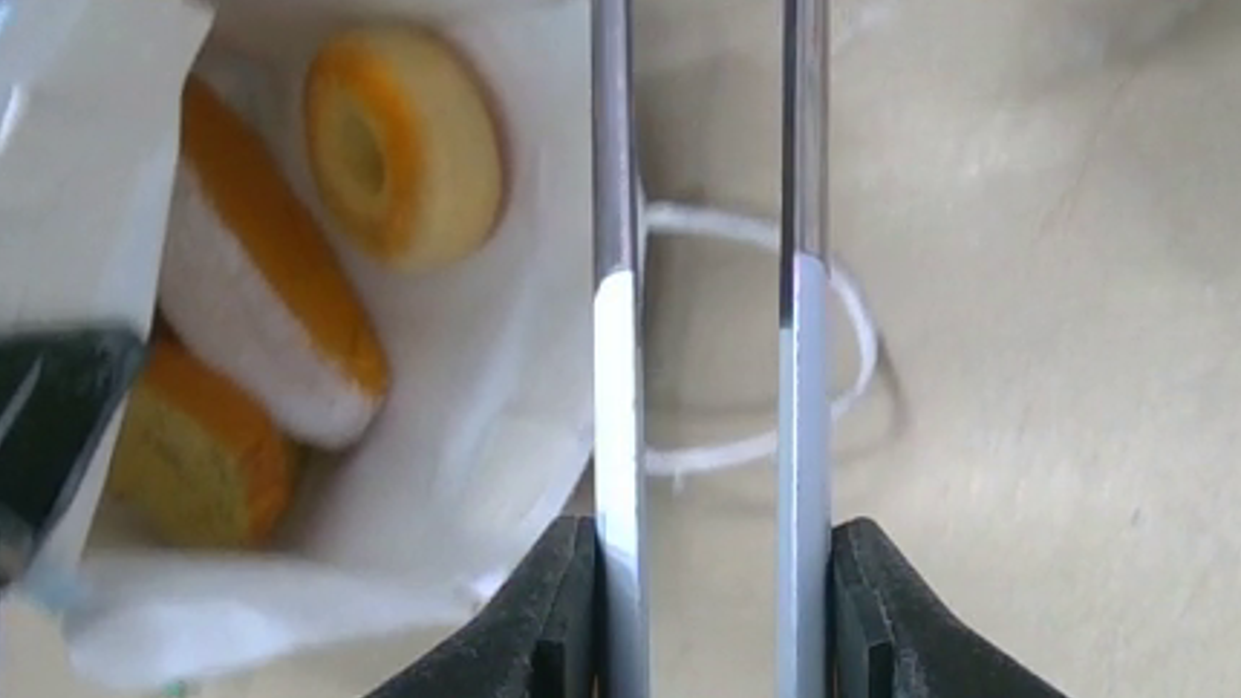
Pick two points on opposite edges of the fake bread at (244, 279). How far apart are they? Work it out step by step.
Real size: about 6.2 cm
Endpoints: (174, 325), (319, 231)
Size in pixels = sqrt((319 - 174)^2 + (325 - 231)^2) = 173 px
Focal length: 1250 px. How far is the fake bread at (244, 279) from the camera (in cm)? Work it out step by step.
Distance = focal length * real size / size in pixels = 1250 * 6.2 / 173 = 44.8 cm
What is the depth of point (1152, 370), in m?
0.323
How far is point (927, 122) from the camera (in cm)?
36.7
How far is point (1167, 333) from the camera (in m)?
0.322
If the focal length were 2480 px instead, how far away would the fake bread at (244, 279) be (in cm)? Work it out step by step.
Distance = focal length * real size / size in pixels = 2480 * 6.2 / 173 = 88.9 cm
